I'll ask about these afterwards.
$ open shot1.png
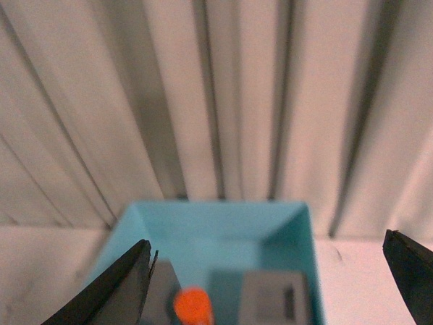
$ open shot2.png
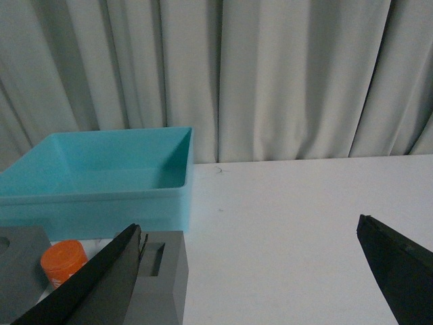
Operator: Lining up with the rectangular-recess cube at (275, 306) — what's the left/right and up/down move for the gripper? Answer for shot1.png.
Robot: right by 4.5 cm; down by 24.5 cm
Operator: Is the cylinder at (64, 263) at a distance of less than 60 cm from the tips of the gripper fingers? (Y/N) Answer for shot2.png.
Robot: Y
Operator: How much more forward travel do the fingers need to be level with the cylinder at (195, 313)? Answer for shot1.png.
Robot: about 14.1 cm
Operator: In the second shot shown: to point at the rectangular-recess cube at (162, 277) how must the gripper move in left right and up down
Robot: left by 6.7 cm; down by 18.3 cm
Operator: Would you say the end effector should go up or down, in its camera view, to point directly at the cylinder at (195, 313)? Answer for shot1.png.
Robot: down
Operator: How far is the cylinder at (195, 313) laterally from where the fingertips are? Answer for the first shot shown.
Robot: left by 5.3 cm
